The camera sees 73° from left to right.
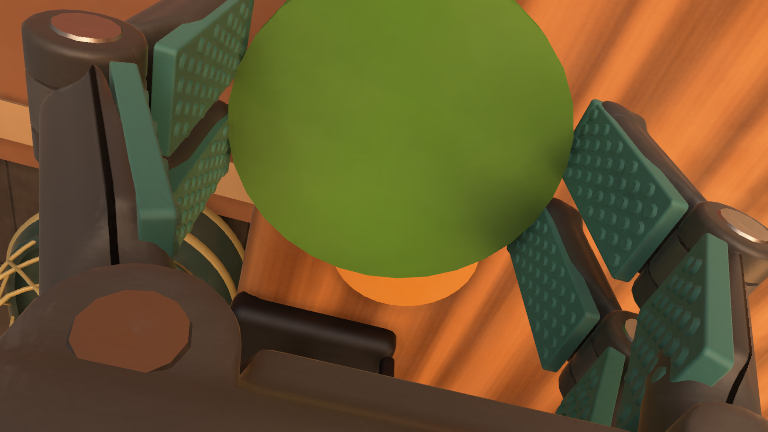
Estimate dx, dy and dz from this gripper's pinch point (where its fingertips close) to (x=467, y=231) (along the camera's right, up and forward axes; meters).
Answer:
(0.020, -0.019, 0.017)

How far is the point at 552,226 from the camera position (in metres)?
0.13

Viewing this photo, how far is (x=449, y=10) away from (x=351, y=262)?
0.247 feet

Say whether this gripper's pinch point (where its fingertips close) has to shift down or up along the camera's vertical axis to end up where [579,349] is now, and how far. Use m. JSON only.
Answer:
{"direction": "down", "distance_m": 0.045}

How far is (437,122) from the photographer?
126 mm

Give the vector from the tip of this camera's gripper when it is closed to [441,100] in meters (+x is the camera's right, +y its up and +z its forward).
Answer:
(0.010, 0.013, -0.005)

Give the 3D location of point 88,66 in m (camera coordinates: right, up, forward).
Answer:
(-0.040, 0.020, 0.070)

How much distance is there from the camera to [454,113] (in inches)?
4.91

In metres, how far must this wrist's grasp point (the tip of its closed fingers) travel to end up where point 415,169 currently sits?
0.008

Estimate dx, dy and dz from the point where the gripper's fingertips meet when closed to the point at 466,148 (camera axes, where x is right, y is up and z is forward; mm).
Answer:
(17, 2, 2)

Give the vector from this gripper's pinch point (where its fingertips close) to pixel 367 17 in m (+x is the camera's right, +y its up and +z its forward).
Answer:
(-0.007, 0.028, -0.016)

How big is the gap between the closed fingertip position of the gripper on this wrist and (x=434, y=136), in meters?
0.01

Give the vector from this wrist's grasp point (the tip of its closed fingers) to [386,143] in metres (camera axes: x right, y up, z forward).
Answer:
(-0.003, 0.003, 0.002)

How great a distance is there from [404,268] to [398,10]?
0.07 meters

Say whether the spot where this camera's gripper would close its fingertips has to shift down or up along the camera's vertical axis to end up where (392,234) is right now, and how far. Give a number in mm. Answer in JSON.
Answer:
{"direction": "down", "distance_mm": 20}

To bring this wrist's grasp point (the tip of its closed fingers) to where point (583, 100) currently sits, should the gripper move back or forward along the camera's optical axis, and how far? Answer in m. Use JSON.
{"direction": "forward", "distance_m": 0.139}

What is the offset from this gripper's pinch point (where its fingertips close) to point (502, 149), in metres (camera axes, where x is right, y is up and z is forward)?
(0.026, 0.002, 0.002)

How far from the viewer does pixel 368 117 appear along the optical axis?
12.6cm

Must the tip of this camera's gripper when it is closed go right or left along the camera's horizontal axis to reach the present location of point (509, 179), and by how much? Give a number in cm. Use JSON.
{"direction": "right", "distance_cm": 2.9}

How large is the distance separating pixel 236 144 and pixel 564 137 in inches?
3.22
